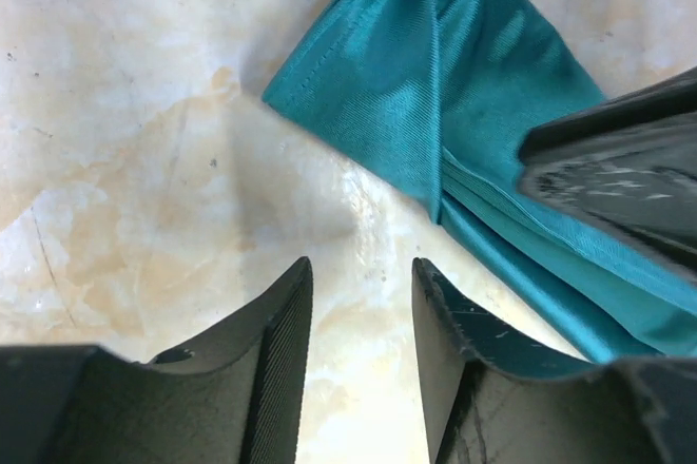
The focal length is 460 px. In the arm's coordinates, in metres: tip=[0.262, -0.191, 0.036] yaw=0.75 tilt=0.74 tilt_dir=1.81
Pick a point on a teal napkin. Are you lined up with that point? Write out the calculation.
Teal napkin: pixel (431, 68)
Where the gripper would land, going straight down: (339, 251)
Gap right in the image ≈ 0.025 m
Gap up in the image ≈ 0.065 m
Image right, in the arm's axes = (cos(yaw), sin(yaw)) = (cos(0.75), sin(0.75)) = (0.732, 0.682)
Image up, in the arm's axes = (-sin(yaw), cos(yaw)) = (-0.682, 0.732)
Move = gap right * image right + gap up * image up = 0.025 * (0.732, 0.682) + 0.065 * (-0.682, 0.732) = (-0.026, 0.065) m
Goal = tip + move = (0.262, -0.191) + (-0.026, 0.065) = (0.236, -0.126) m
Distance to move = sqrt((-0.026)^2 + 0.065^2) = 0.070 m
Lined up (within 0.02 m)? 0.070 >= 0.02, so no
